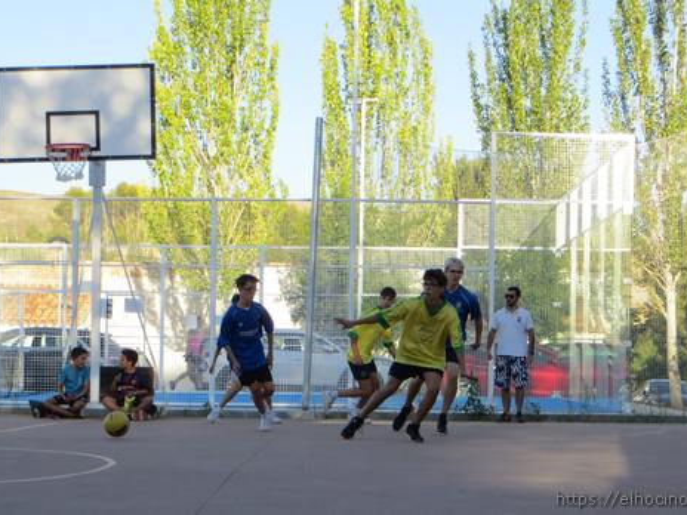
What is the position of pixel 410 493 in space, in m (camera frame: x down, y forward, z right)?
(1.61, 10.84, 0.46)

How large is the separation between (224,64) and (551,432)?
2133 centimetres

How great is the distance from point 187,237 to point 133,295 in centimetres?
1152

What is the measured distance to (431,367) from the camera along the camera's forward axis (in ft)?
52.2

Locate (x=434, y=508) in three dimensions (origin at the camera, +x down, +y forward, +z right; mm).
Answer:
(1586, 10023, 575)

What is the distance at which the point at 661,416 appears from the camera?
71.1 feet

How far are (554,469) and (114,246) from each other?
13363 millimetres

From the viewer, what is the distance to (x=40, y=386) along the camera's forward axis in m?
23.1

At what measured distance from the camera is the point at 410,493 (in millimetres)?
10844

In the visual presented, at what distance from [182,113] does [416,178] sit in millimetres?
8076

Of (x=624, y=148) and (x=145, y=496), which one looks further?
(x=624, y=148)

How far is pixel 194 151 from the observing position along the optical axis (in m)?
37.0

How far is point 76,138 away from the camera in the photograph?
2145 centimetres

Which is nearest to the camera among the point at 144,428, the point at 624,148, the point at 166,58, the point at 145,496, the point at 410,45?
the point at 145,496

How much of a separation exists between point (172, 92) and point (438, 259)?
16.1m

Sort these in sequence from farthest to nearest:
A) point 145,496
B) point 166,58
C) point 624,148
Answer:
point 166,58 → point 624,148 → point 145,496

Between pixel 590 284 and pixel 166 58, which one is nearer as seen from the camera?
pixel 590 284

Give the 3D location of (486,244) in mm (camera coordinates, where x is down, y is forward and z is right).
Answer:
(-178, 22469, 2024)

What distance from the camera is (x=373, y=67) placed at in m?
43.8

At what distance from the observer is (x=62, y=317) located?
74.4ft

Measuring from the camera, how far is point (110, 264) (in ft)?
77.8

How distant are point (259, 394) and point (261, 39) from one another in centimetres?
2075

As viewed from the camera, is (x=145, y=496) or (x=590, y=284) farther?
(x=590, y=284)
